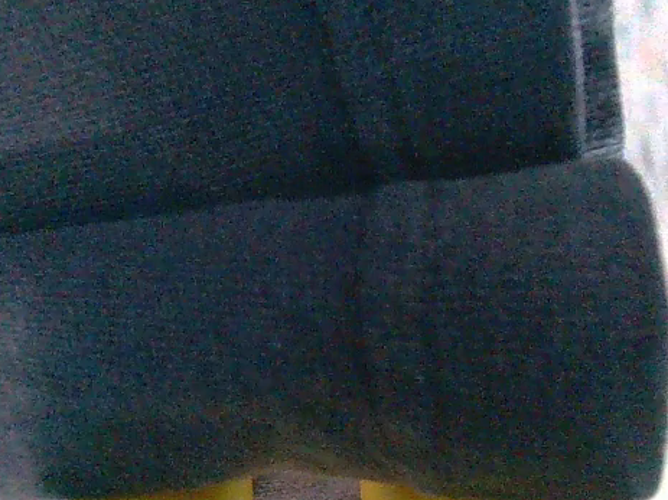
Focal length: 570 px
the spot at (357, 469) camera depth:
68 mm.
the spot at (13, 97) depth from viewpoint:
60 mm.
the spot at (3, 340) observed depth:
65 mm.
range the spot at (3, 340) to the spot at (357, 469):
45 mm.
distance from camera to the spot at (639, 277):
53 mm.
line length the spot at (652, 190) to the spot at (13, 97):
73 mm.
